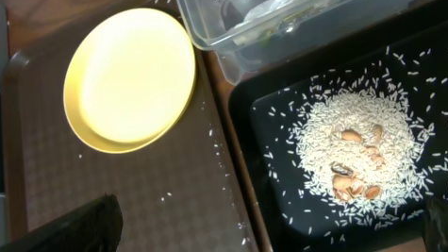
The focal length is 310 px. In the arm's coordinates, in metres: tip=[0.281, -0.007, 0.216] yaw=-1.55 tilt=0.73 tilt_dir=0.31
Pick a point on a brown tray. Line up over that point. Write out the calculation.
Brown tray: pixel (158, 216)
Spot straight below the gripper: (325, 202)
Error right in the picture: about -0.184 m
Error up in the picture: about -0.017 m
Picture right, in the arm's axes = (cos(yaw), sin(yaw)) = (cos(-1.55), sin(-1.55)) = (0.021, -1.000)
Picture up, in the arm's axes = (-sin(yaw), cos(yaw)) = (1.000, 0.021)
Move = error right * picture right + error up * picture up = -0.184 * (0.021, -1.000) + (-0.017) * (1.000, 0.021) = (-0.021, 0.184) m
Target = tip + move = (0.281, -0.007) + (-0.021, 0.184) = (0.260, 0.177) m
Distance to move = sqrt((-0.021)^2 + 0.184^2) = 0.185 m
Lined up before moving (within 0.02 m)? 0.185 >= 0.02, so no
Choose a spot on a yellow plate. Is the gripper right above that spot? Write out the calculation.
Yellow plate: pixel (130, 75)
Spot straight below the gripper: (325, 202)
Error right in the picture: about -0.237 m
Error up in the picture: about 0.154 m
Picture right, in the arm's axes = (cos(yaw), sin(yaw)) = (cos(-1.55), sin(-1.55)) = (0.021, -1.000)
Picture up, in the arm's axes = (-sin(yaw), cos(yaw)) = (1.000, 0.021)
Move = error right * picture right + error up * picture up = -0.237 * (0.021, -1.000) + 0.154 * (1.000, 0.021) = (0.149, 0.240) m
Target = tip + move = (0.281, -0.007) + (0.149, 0.240) = (0.430, 0.233) m
Distance to move = sqrt(0.149^2 + 0.240^2) = 0.282 m
Lined up (within 0.02 m)? 0.282 >= 0.02, so no
